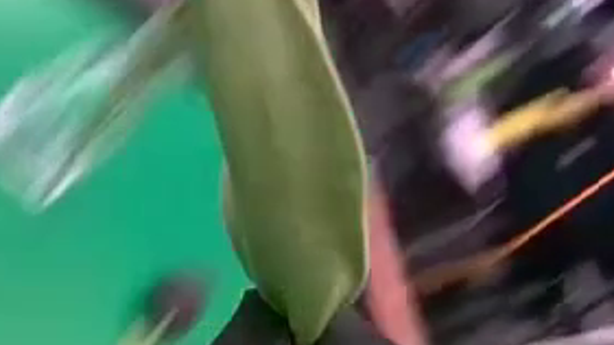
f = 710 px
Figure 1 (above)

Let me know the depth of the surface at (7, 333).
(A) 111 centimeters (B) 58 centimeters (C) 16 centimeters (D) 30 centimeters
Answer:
D
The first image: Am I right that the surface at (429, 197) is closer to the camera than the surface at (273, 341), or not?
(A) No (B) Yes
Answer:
A
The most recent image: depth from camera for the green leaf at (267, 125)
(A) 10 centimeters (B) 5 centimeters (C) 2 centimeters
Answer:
A
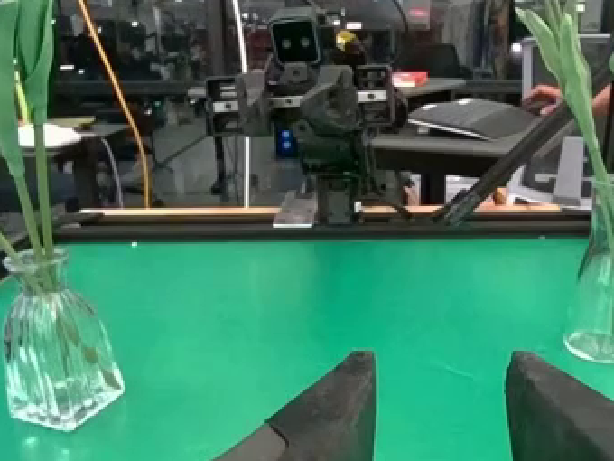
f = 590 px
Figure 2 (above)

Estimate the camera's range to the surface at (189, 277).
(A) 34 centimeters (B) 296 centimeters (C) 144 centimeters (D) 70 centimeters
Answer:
D
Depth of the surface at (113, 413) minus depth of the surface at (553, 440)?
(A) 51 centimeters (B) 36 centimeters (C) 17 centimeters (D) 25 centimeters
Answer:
B
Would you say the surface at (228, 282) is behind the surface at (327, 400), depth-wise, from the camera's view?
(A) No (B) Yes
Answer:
B
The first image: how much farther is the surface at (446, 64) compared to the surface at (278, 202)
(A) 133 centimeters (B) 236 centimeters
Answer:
B
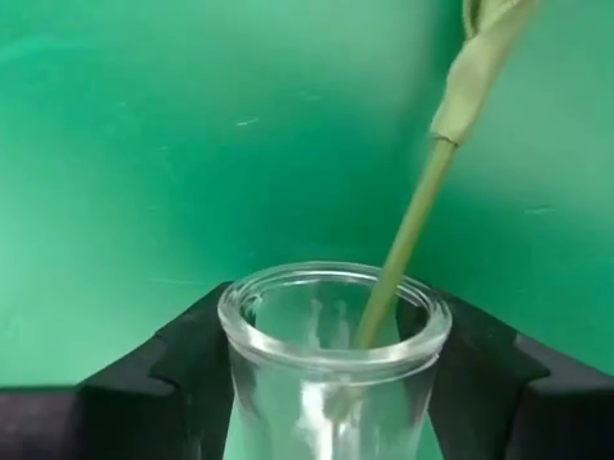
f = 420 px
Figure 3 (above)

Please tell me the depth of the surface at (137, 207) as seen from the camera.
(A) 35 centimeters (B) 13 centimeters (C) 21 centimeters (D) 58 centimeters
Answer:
B
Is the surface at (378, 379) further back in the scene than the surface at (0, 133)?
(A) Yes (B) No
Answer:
B
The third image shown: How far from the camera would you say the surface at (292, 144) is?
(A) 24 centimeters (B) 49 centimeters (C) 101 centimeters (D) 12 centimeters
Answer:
D
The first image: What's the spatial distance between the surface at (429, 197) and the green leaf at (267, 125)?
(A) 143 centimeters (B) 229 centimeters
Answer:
B
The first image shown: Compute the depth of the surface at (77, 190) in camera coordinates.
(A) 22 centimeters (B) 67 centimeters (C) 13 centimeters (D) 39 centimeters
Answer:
D
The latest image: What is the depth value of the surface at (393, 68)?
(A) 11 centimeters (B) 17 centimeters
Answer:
A
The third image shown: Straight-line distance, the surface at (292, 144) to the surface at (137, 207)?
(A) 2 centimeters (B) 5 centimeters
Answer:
B
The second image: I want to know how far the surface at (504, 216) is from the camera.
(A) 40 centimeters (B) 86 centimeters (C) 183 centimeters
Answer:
B
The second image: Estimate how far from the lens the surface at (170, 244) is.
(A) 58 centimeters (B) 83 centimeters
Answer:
B
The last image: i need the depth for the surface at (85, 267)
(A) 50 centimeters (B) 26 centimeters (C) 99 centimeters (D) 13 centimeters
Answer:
D
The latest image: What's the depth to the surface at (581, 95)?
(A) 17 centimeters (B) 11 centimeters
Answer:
B
